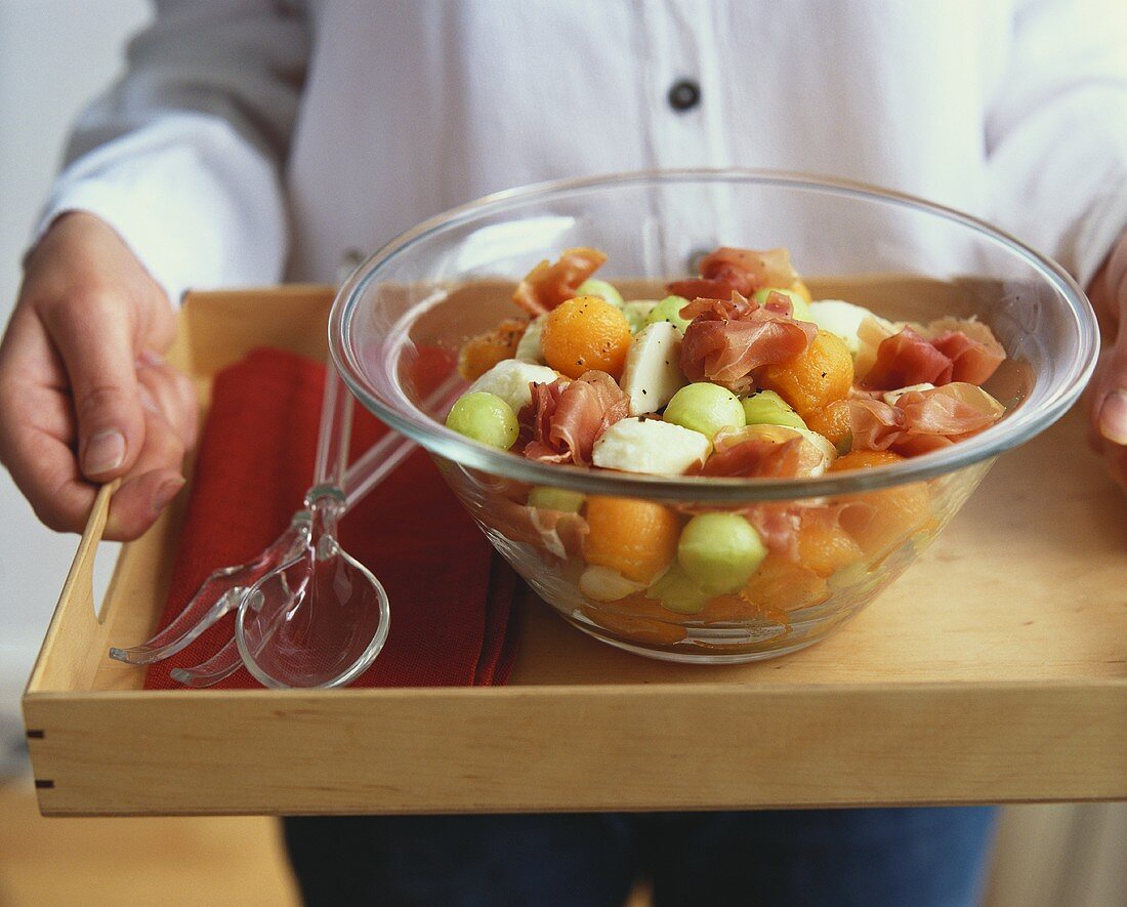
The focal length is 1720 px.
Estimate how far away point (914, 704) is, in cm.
50.7
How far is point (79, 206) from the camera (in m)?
0.700
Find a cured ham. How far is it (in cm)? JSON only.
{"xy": [922, 419], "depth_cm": 53.1}
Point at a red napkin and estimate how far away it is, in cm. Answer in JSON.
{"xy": [375, 532], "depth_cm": 61.9}
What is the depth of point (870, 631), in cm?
56.5
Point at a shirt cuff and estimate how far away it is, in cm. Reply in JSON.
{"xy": [182, 202], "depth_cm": 74.6}
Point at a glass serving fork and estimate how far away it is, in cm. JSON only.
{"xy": [268, 560], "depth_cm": 59.5}
